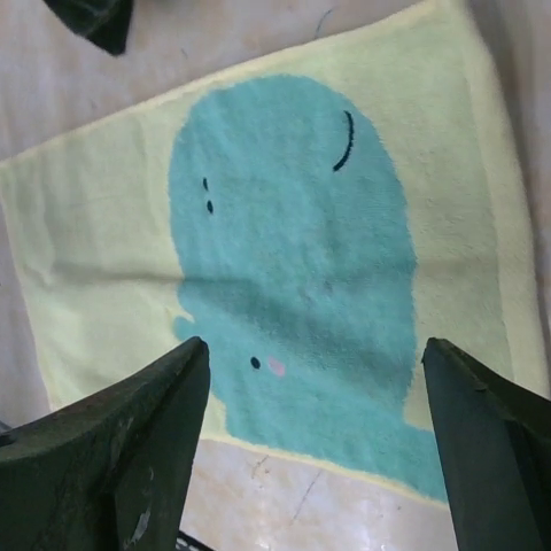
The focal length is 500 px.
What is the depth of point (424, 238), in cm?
23.4
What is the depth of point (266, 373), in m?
0.312
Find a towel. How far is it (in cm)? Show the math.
Position in the image: (280, 215)
Opposite edges: (229, 69), (330, 468)
Apparent span = sqrt((330 - 229)^2 + (468 - 69)^2) = 412 px
Actual span ≈ 24.1 cm
Depth = focal length * actual span / apparent span = 500 * 24.1 / 412 = 29.2 cm
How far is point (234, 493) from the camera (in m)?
0.357
